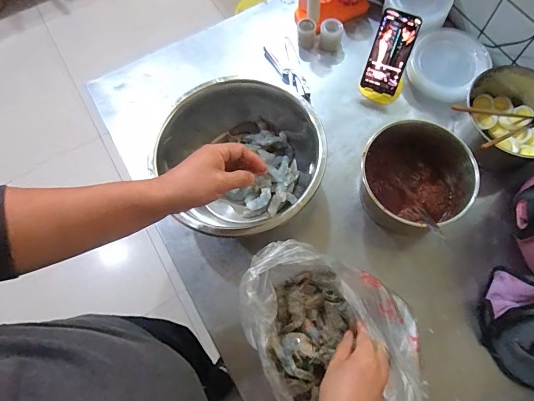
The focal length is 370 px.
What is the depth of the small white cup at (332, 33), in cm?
82.9
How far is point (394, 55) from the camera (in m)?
0.740
